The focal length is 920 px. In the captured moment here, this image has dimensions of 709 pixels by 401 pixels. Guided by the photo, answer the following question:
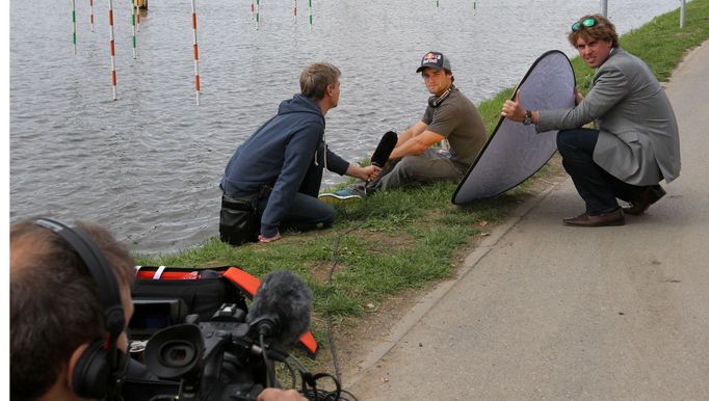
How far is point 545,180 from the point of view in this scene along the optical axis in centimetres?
807

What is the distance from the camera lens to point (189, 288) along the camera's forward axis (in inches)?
152

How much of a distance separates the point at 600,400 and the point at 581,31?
3.06 metres

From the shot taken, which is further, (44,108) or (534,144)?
(44,108)

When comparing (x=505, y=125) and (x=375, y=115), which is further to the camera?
(x=375, y=115)

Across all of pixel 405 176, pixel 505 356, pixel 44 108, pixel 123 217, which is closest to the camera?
pixel 505 356

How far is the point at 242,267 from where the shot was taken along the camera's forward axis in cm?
576

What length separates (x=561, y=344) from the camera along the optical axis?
14.9ft

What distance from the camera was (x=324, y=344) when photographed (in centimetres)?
453

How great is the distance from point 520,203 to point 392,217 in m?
1.11

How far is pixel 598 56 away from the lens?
6.29m

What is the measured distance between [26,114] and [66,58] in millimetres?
6244

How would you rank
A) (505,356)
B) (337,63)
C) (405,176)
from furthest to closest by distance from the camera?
(337,63)
(405,176)
(505,356)

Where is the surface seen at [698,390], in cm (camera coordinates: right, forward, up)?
(150, 402, -83)

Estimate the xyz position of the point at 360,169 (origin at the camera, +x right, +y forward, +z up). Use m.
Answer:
(0.05, 7.58, 0.25)

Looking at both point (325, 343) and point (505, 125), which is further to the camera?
point (505, 125)

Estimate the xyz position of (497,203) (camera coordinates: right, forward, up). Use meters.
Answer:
(1.12, 7.22, -0.02)

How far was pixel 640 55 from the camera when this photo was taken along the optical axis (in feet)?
51.4

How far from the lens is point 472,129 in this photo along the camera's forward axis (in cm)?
750

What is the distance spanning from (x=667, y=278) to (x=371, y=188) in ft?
10.1

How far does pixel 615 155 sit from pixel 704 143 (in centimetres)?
342

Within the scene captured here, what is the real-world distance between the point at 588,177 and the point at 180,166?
7.20 m

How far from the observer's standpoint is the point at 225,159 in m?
12.9
